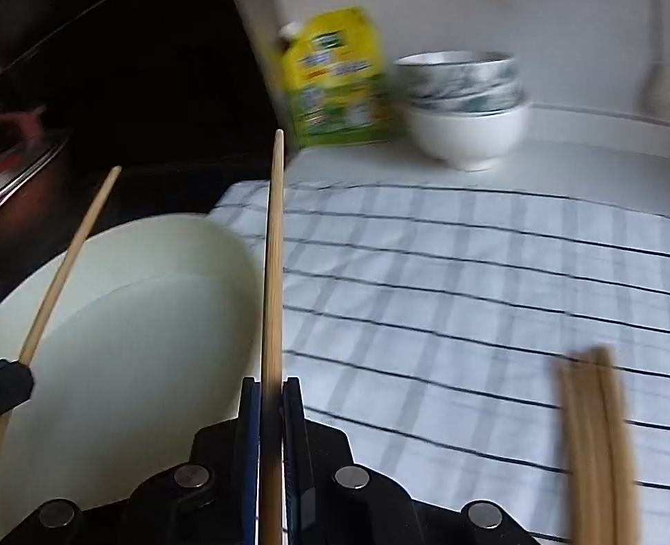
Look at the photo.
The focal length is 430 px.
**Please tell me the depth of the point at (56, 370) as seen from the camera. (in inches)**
I'd say 11.8 in.

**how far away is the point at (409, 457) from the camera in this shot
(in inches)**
8.9 in from the camera.

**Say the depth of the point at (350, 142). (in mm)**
Somewhere near 535 mm.

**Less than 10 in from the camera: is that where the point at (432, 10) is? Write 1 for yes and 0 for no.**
0

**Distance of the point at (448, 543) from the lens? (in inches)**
Approximately 2.6 in.

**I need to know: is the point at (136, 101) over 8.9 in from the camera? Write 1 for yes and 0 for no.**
1

